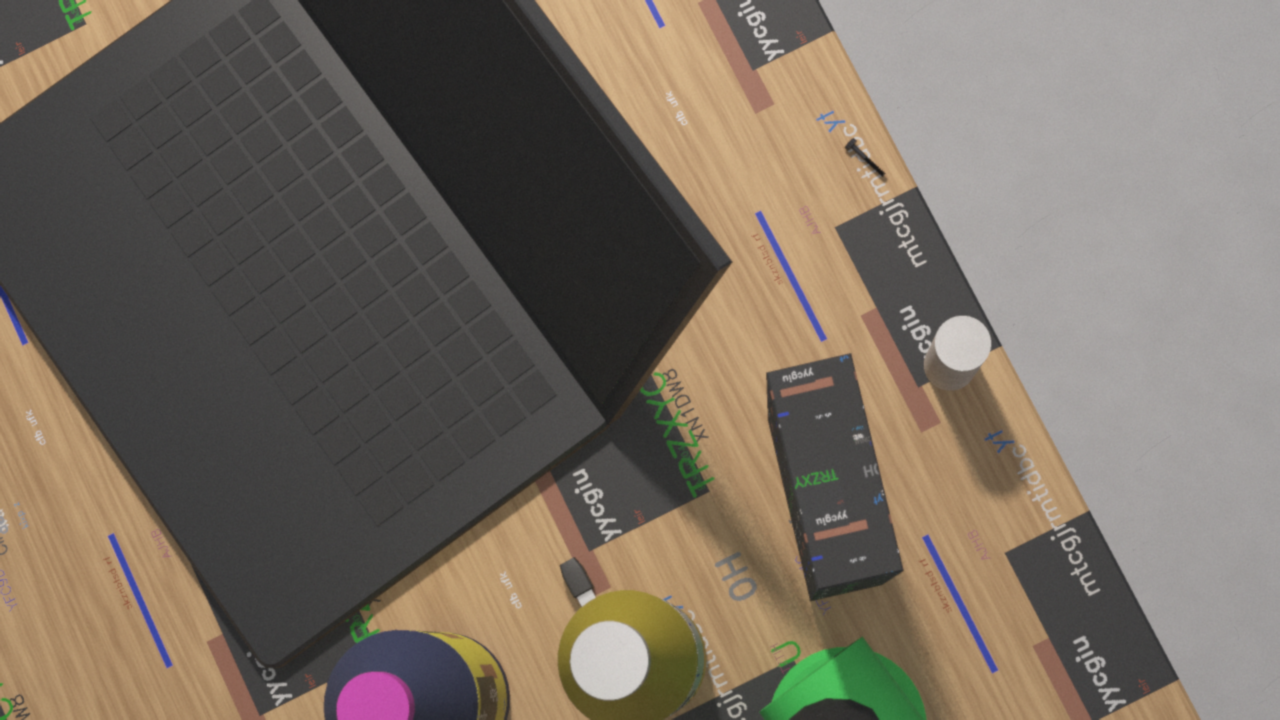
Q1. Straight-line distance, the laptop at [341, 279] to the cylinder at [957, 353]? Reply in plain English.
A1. The distance separating the laptop at [341, 279] and the cylinder at [957, 353] is roughly 0.315 meters.

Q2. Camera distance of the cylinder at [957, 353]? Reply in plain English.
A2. Along the camera's viewing axis, the cylinder at [957, 353] is 0.958 meters out.

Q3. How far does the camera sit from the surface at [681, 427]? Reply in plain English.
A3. Along the camera's viewing axis, the surface at [681, 427] is 1.036 meters out.

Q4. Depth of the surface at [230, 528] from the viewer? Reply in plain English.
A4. From the lens, the surface at [230, 528] is about 1.031 meters away.

